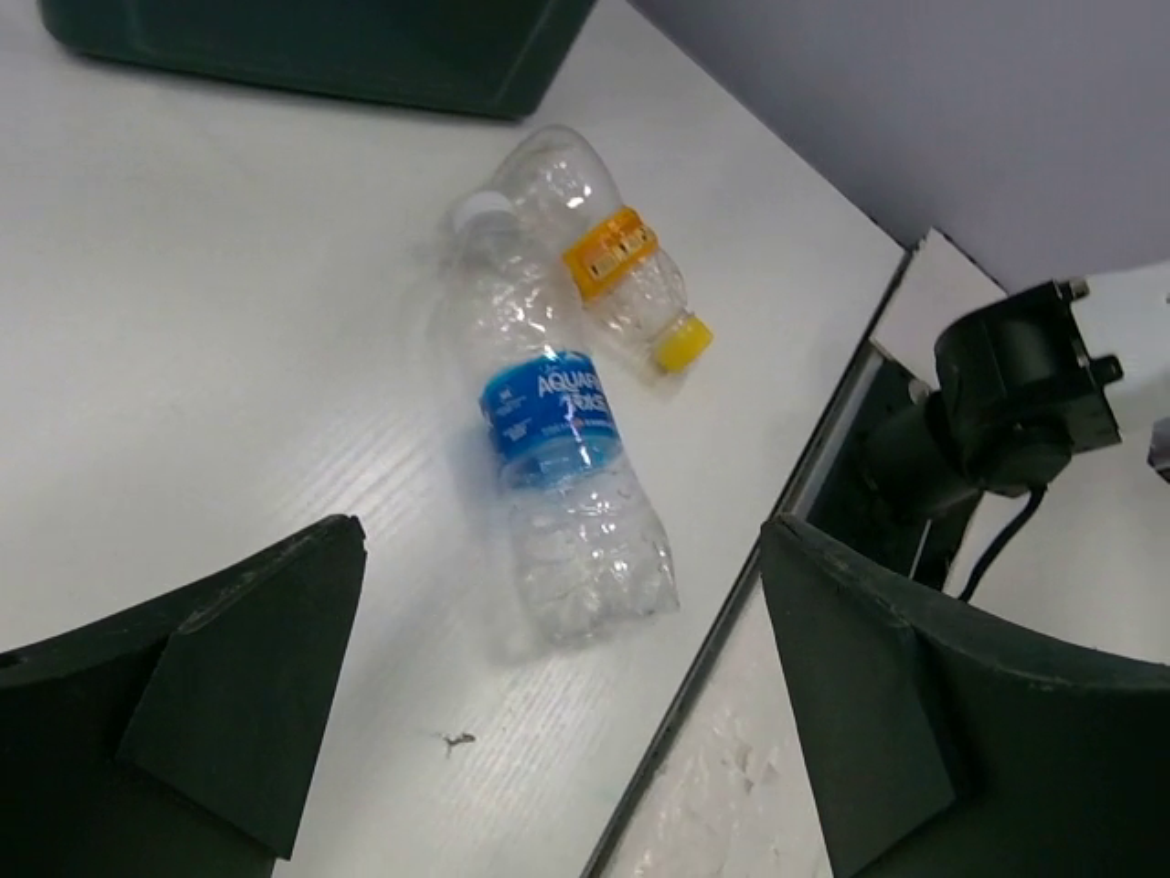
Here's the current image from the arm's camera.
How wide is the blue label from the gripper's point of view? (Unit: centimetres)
5.2
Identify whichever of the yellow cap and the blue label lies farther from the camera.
yellow cap
